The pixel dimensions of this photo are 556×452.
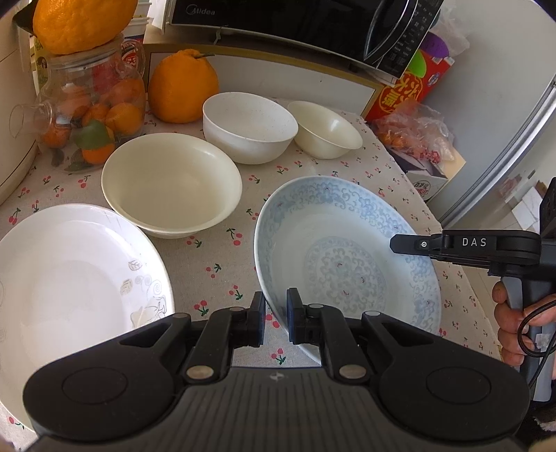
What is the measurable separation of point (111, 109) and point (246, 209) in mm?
177

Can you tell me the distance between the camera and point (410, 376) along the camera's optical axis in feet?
0.170

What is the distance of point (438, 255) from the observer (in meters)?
0.172

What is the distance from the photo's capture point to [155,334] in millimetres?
76

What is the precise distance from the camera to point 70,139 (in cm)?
17.6

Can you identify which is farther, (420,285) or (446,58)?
(446,58)

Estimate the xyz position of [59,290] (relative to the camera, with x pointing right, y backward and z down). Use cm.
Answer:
(-15.9, -13.8, 4.0)

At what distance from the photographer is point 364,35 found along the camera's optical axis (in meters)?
0.322

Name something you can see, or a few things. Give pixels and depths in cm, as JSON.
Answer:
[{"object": "blue-patterned plate", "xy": [347, 257], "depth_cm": 20.8}, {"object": "small cream bowl", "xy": [325, 130], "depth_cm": 36.0}, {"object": "white embossed plate", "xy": [70, 284], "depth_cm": 14.3}, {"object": "white bowl", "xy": [248, 126], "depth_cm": 30.2}, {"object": "wide cream bowl", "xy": [170, 184], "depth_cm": 22.5}, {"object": "microwave", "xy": [302, 24], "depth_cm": 28.6}]

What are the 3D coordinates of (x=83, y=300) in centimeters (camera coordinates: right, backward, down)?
(-13.6, -14.2, 4.6)

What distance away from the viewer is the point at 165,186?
223 mm

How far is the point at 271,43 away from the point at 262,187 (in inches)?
12.42

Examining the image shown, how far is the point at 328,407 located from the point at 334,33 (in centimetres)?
45.3

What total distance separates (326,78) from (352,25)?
13.1 centimetres

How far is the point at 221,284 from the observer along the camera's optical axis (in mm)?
193

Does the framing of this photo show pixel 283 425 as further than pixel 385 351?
No

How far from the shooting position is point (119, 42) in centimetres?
15.0

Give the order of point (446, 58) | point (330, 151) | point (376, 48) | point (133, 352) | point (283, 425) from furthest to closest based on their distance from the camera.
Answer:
point (446, 58) > point (376, 48) > point (330, 151) > point (133, 352) > point (283, 425)
